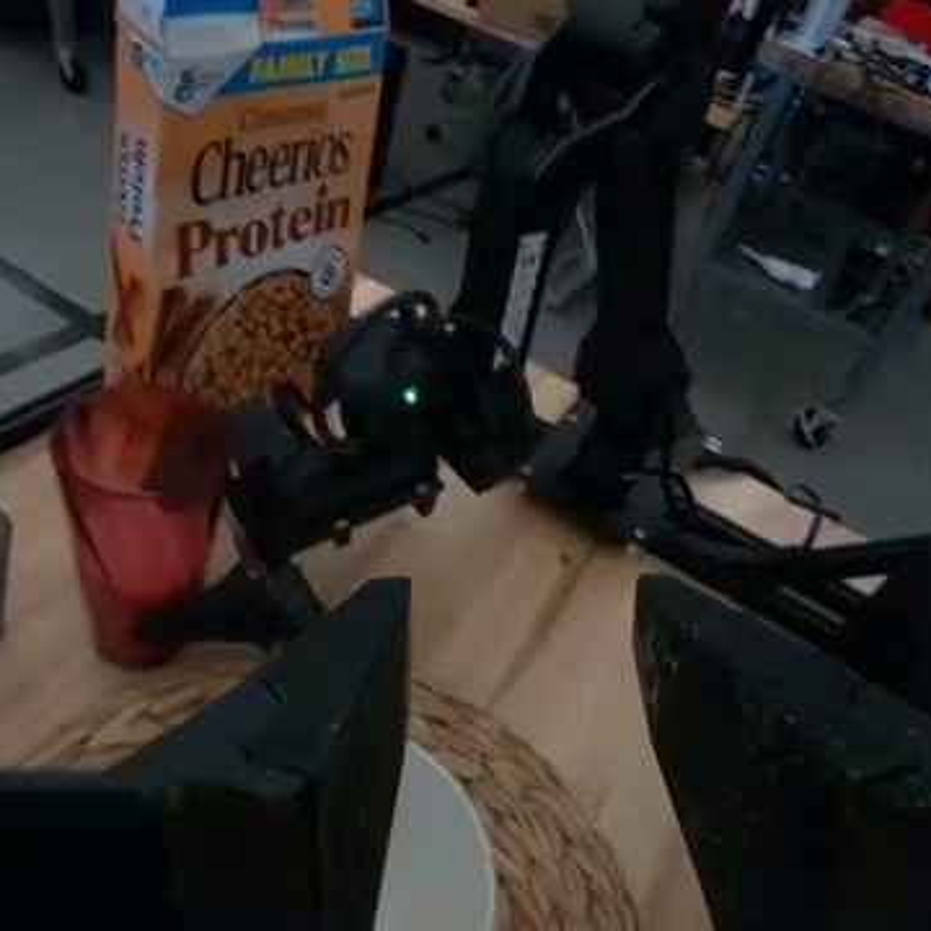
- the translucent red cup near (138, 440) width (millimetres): 74
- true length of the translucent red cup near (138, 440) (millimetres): 167
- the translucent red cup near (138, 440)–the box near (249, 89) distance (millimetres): 219
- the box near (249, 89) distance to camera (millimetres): 496
